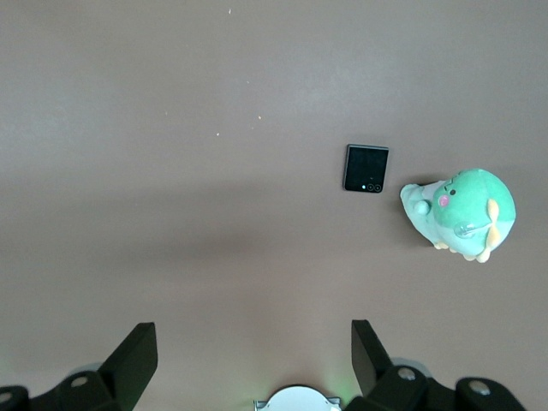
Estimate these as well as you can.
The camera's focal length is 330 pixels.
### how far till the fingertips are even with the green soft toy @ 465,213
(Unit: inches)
11.2 in.

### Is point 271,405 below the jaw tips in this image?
Yes.

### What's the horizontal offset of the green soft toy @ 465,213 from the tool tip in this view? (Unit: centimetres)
Probably 27.1 cm to the right.

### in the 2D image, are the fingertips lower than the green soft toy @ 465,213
Yes.

